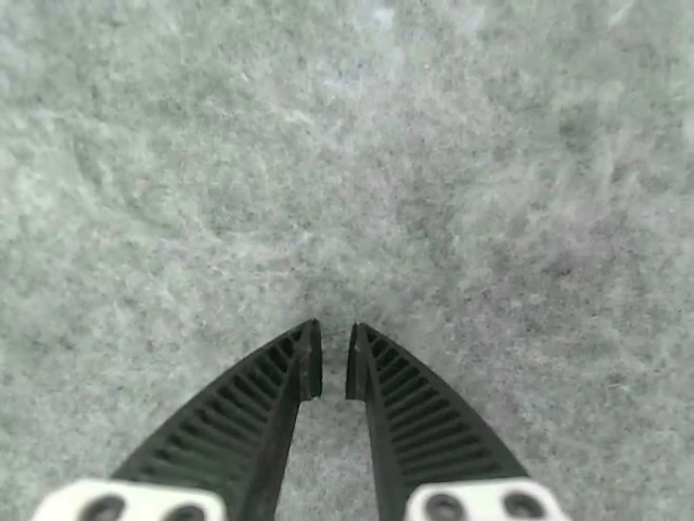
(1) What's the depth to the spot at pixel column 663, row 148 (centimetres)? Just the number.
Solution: 13
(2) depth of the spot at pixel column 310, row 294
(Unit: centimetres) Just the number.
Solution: 13
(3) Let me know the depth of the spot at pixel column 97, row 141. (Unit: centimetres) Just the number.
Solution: 12
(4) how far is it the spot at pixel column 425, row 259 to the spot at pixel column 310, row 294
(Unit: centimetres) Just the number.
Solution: 3
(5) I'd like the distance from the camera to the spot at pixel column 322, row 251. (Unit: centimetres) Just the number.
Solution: 13
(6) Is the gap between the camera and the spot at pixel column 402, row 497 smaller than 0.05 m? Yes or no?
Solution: no
